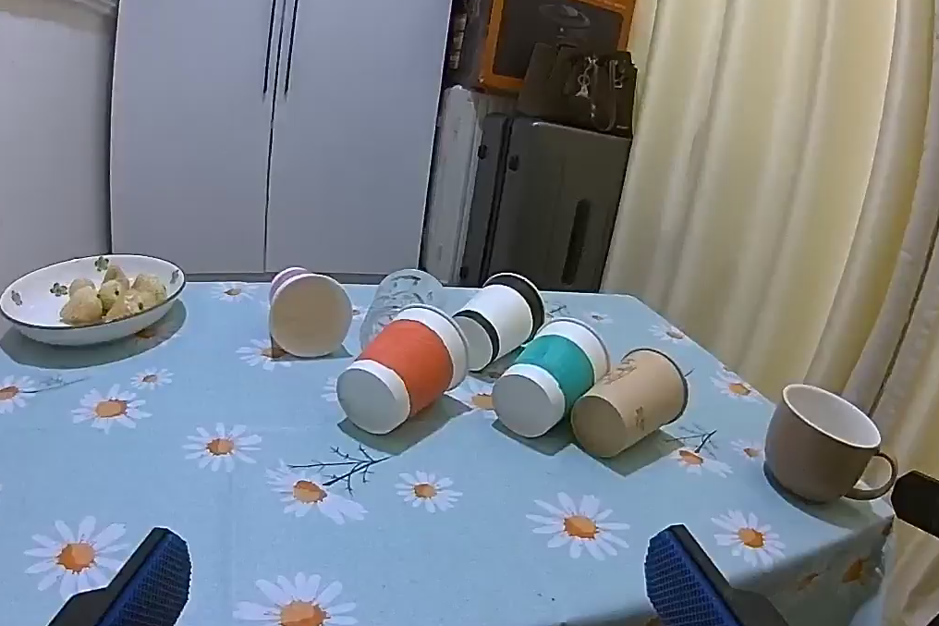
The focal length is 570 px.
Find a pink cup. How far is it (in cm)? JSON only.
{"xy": [310, 312], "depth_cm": 49.3}
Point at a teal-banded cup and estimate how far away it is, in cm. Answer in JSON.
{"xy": [553, 375], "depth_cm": 41.8}
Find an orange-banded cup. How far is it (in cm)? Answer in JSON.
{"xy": [396, 371], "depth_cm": 39.7}
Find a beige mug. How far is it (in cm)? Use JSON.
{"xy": [824, 443], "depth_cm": 35.5}
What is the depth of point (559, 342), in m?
0.45
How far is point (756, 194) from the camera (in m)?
1.08
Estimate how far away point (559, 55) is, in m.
1.24
